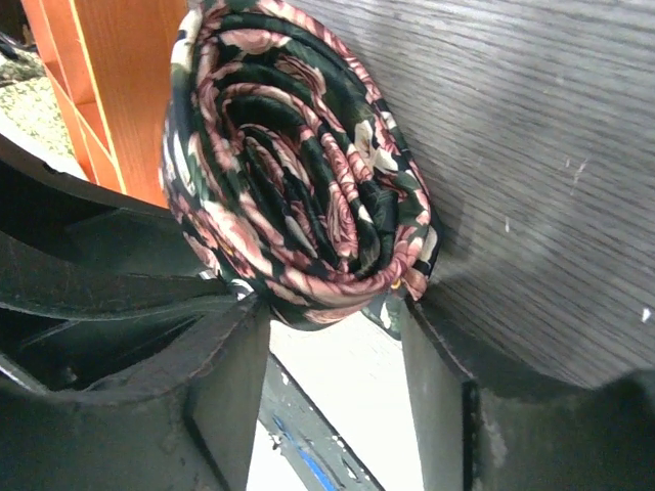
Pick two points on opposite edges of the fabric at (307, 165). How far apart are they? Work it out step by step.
Actual span: about 7.0 cm
Opposite edges: (163, 157), (419, 172)
Span in pixels = sqrt((419 - 163)^2 + (172 - 157)^2) = 256 px
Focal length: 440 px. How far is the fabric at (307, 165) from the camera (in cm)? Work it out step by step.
Distance from the camera = focal length * actual span / span in pixels = 440 * 7.0 / 256 = 12.0 cm
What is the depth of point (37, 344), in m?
0.119
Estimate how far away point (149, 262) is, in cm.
17.8
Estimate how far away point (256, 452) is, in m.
0.426
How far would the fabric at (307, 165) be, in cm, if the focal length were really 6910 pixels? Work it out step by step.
Distance from the camera = focal length * actual span / span in pixels = 6910 * 7.0 / 256 = 188.9 cm
